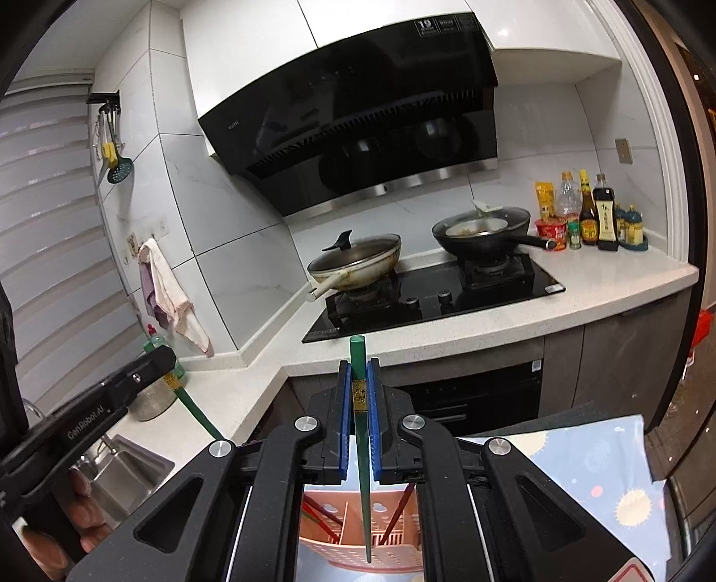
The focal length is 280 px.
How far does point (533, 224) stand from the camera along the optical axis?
3.100 feet

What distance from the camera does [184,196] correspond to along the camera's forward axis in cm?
63.1

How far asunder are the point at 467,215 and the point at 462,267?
0.578 ft

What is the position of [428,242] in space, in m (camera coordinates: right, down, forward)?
(0.280, -0.237, 1.084)

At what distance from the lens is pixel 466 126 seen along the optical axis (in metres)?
0.735

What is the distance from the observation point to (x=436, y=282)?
0.898m

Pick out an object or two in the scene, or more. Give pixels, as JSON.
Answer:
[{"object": "blue patterned cloth", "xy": [594, 465]}]

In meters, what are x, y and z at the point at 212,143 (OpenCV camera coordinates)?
(-0.482, -0.517, 0.706)

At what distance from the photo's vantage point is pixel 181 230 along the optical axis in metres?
0.631

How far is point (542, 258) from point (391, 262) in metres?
0.531

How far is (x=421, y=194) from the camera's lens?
3.325ft

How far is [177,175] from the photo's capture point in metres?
0.604

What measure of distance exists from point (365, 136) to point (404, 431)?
94.0cm

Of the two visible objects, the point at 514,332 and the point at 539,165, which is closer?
the point at 514,332

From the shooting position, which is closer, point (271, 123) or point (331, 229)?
point (271, 123)

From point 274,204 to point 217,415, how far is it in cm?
81.1

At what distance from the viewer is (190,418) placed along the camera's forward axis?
57.5 centimetres

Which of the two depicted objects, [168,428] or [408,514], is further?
[168,428]
